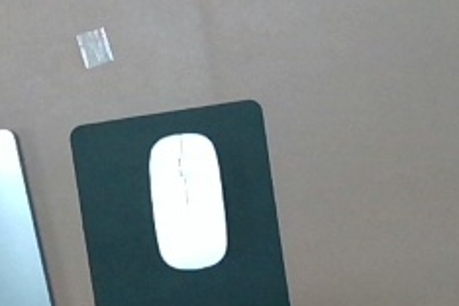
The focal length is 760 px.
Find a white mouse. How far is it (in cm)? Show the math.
Pixel: (187, 185)
Endpoints: (181, 133), (194, 270)
Size in the image = √((194 − 181)² + (270 − 133)²) = 138 px
Physical size ≈ 11.5 cm
Depth = focal length × physical size / size in the image = 760 × 11.5 / 138 = 63.3 cm
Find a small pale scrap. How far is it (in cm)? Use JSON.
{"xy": [95, 46], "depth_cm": 64.1}
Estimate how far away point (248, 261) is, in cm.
63.8
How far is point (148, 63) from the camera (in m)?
0.638
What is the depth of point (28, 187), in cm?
64.9
